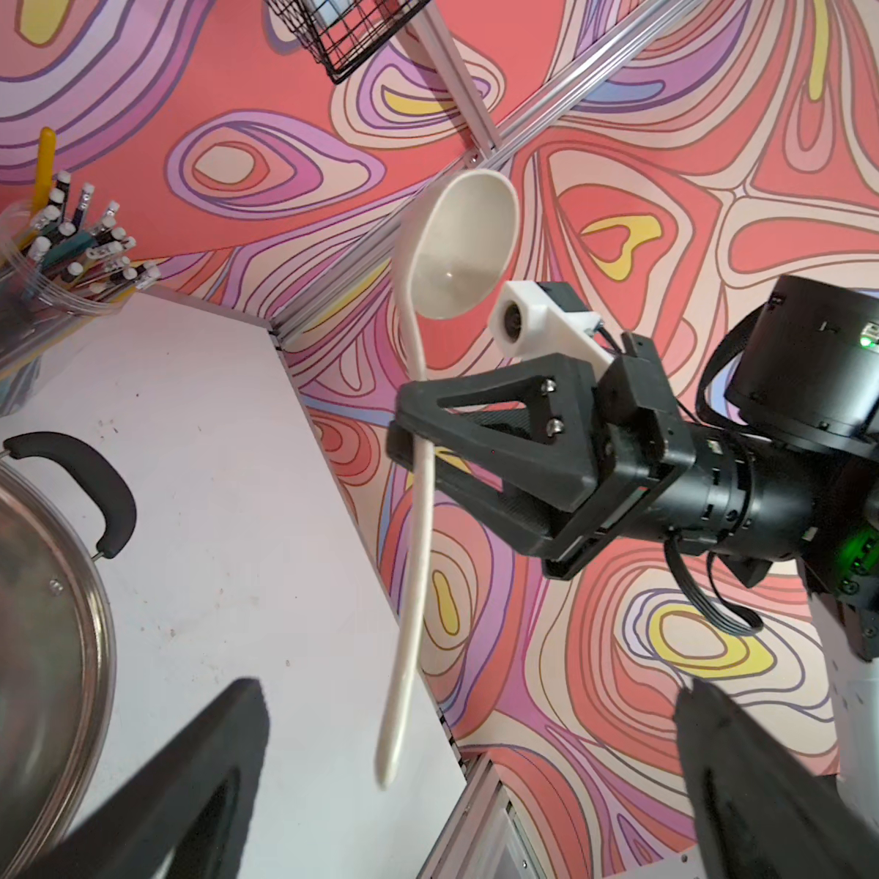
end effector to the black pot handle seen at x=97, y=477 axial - 211 mm.
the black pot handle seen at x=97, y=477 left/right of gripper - Left.
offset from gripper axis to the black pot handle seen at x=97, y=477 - Left 244 mm; down 80 mm.
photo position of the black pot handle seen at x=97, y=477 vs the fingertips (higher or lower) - Higher.
